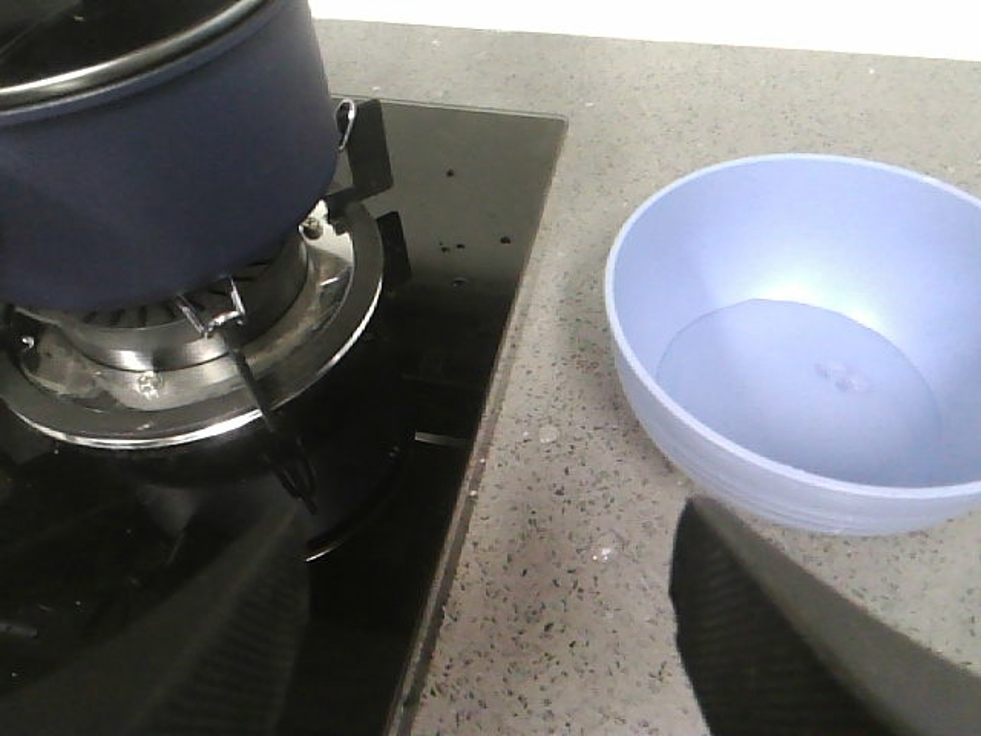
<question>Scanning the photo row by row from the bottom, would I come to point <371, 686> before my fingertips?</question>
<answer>yes</answer>
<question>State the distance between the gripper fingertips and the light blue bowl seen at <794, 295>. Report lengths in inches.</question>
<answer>9.4 inches</answer>
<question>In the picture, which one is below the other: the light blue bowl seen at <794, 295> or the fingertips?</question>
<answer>the fingertips</answer>
